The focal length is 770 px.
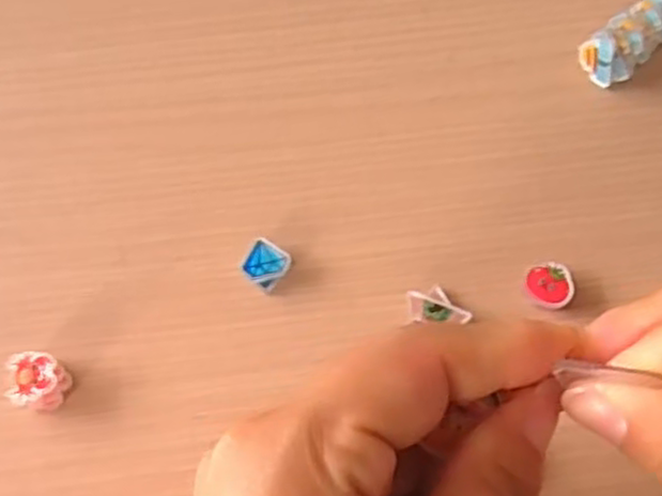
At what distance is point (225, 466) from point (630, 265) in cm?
15.4

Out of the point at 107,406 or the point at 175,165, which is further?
the point at 175,165

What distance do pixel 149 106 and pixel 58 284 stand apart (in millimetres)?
69

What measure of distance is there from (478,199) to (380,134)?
0.040 meters

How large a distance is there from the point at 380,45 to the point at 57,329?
0.143 metres

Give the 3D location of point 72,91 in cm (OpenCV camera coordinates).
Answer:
(-8.9, -5.4, 26.8)

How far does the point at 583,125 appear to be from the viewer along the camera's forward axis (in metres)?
0.254

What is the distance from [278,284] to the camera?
0.237m

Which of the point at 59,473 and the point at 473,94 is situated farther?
the point at 473,94

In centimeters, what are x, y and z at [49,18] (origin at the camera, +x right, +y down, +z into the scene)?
(-10.2, -8.3, 28.2)

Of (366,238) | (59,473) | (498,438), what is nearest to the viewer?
(498,438)

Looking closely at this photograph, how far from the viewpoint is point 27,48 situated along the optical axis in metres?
0.275

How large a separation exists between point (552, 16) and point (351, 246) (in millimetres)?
115

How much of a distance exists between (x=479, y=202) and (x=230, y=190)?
3.18 inches

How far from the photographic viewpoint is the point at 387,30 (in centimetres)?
27.2

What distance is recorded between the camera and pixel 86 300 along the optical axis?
238mm

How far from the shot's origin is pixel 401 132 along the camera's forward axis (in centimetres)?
25.5

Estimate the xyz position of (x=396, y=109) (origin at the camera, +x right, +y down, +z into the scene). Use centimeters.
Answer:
(2.2, -4.7, 25.9)

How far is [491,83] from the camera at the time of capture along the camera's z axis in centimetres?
26.2

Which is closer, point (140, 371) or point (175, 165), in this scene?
point (140, 371)

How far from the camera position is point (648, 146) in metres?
0.250

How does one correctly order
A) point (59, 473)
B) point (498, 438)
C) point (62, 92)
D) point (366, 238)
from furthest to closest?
1. point (62, 92)
2. point (366, 238)
3. point (59, 473)
4. point (498, 438)

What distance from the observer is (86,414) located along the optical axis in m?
0.224
